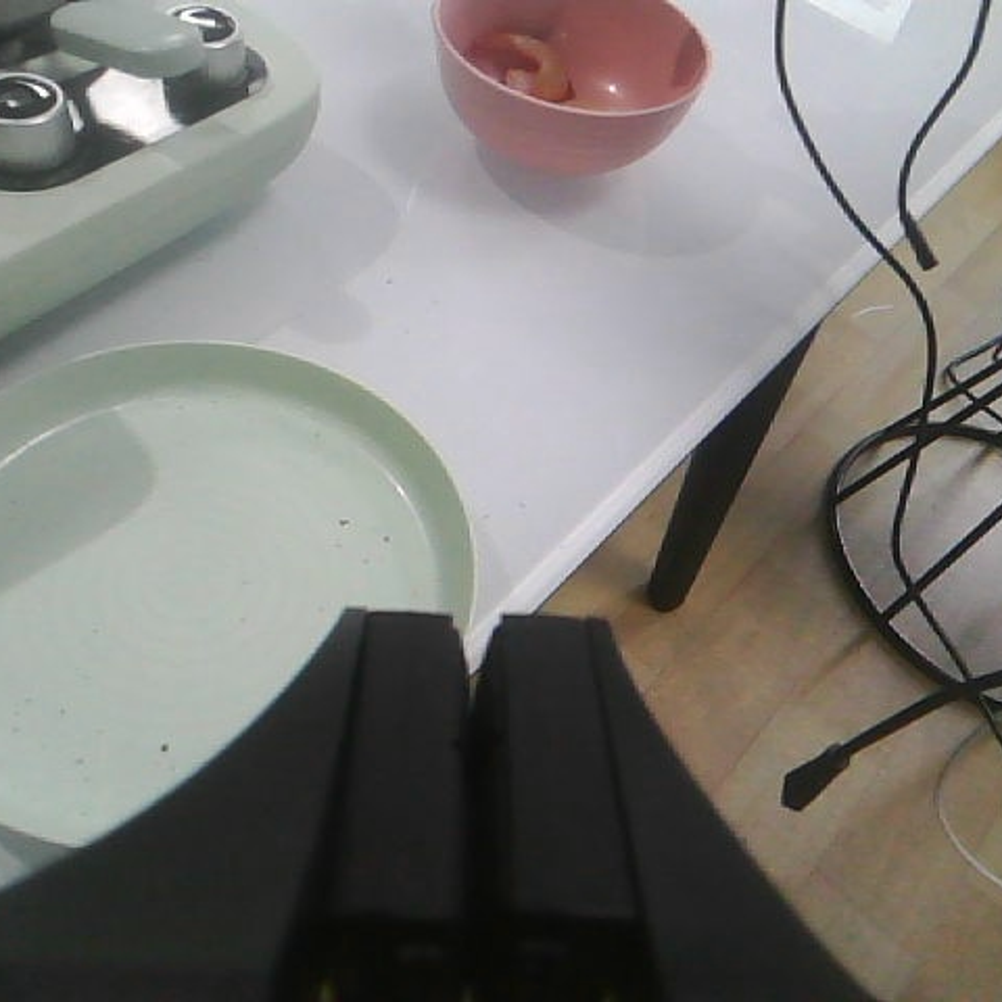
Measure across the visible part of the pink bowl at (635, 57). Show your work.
True span ≈ 12.3 cm
Edges: (445, 87), (698, 87)
Span in the image = 698 − 445 = 253 px
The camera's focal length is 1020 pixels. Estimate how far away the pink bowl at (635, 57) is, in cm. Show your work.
Depth = focal length × true span ÷ span in the image = 1020 × 12.3 ÷ 253 = 49.6 cm
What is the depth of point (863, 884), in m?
1.15
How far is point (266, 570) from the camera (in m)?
0.34
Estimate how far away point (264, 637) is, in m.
0.33
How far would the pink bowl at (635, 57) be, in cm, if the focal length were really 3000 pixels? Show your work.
Depth = focal length × true span ÷ span in the image = 3000 × 12.3 ÷ 253 = 145.8 cm
